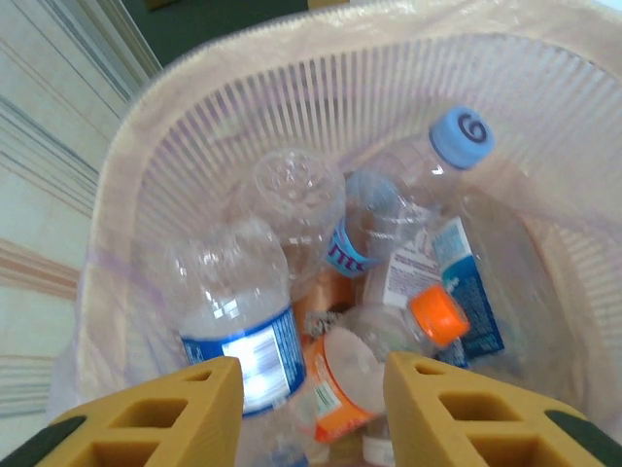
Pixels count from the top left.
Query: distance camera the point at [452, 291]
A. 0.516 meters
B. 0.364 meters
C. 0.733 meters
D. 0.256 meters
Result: D
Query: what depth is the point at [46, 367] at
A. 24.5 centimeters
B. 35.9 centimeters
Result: B
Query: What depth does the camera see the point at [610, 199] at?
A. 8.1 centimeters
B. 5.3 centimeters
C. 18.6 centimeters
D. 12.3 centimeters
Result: C
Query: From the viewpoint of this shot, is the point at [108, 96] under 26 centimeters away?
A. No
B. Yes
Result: A
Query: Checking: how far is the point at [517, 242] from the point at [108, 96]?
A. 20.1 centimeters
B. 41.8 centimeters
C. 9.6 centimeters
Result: B
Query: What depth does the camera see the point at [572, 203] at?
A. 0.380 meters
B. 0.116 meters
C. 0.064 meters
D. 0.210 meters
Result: D
